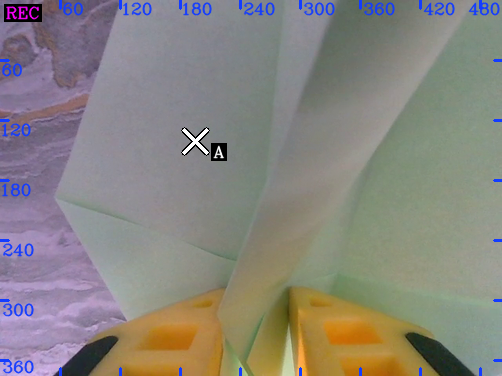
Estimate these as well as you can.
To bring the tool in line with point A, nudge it left.
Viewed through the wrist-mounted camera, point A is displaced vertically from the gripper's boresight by 49 millimetres up.
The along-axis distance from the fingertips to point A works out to 7 millimetres.
